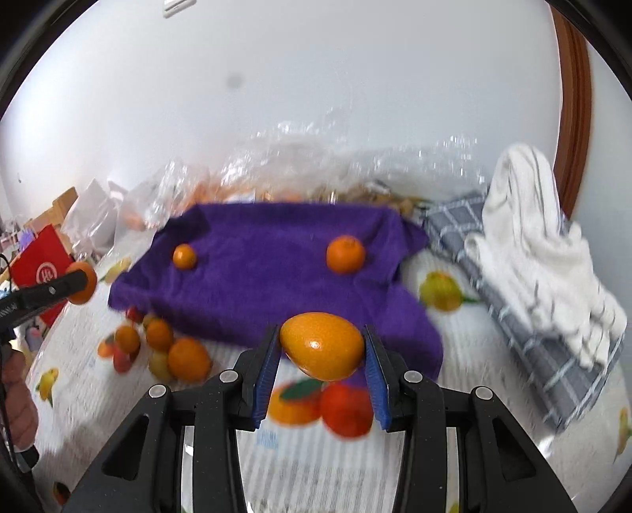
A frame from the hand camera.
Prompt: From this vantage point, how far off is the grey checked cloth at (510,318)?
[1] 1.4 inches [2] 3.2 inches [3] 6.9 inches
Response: [3]

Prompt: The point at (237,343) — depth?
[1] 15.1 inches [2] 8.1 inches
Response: [2]

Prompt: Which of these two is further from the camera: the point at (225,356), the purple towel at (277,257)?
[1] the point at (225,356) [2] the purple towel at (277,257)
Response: [2]

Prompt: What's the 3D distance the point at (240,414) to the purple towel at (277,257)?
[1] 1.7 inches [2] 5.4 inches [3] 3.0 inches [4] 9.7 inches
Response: [4]

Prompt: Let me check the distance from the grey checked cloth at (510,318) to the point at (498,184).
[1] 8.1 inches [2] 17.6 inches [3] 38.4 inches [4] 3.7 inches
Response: [1]

